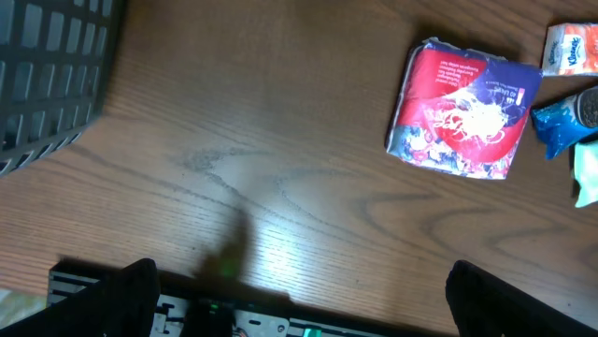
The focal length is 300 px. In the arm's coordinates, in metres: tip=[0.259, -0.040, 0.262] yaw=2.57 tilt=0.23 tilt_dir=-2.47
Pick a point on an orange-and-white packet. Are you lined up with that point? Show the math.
Orange-and-white packet: pixel (570, 60)
Where the gripper would land: (282, 143)
Gap right in the picture ≈ 0.306 m
Gap up in the picture ≈ 0.095 m
Picture right, in the arm's axes = (cos(yaw), sin(yaw)) = (cos(2.57), sin(2.57)) = (-0.841, 0.541)
Picture up, in the arm's axes = (-sin(yaw), cos(yaw)) = (-0.541, -0.841)
Move = gap right × picture right + gap up × picture up = 0.306 × (-0.841, 0.541) + 0.095 × (-0.541, -0.841) = (-0.309, 0.086) m
Target = tip + move = (0.259, -0.040) + (-0.309, 0.086) = (-0.050, 0.046) m
Length of the move = √((-0.309)² + 0.086²) = 0.321 m
Lined up (within 0.02 m)? 0.321 ≥ 0.02, so no
